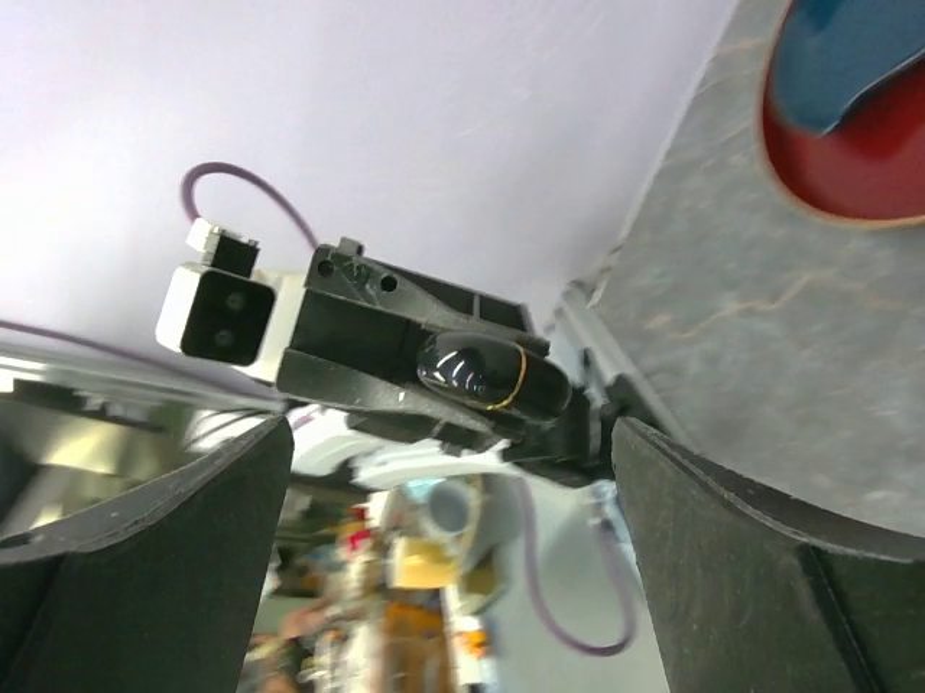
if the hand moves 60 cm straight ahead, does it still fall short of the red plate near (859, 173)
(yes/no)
no
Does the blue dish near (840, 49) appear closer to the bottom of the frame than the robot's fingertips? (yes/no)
no
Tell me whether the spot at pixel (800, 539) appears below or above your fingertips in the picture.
below
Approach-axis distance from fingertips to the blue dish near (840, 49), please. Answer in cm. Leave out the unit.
34.1
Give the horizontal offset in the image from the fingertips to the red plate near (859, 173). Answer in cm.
right 28.7
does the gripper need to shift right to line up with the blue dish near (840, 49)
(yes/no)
yes
